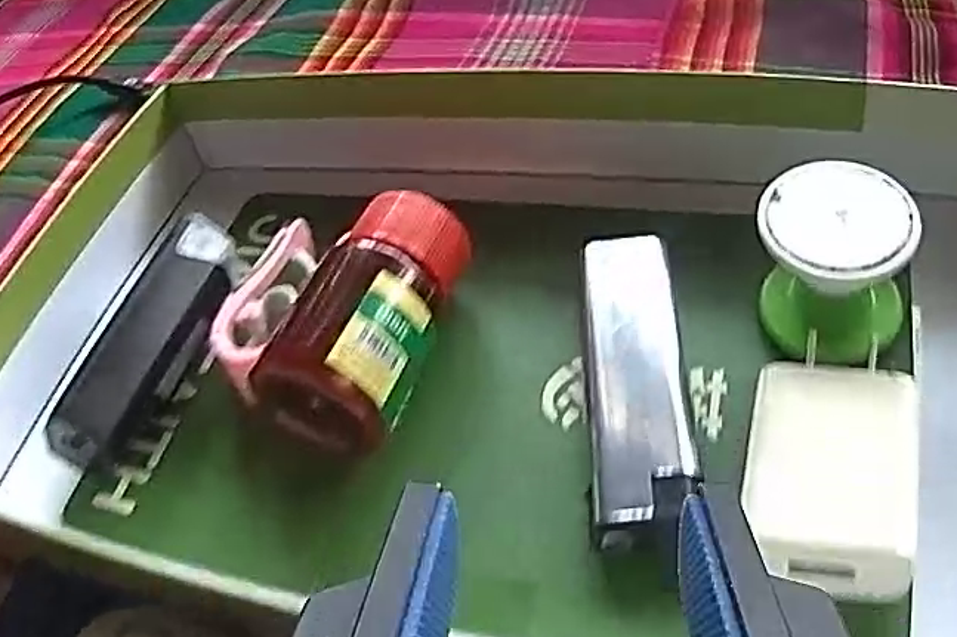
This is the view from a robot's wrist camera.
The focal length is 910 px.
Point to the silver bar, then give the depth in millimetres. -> (636, 387), 186 mm
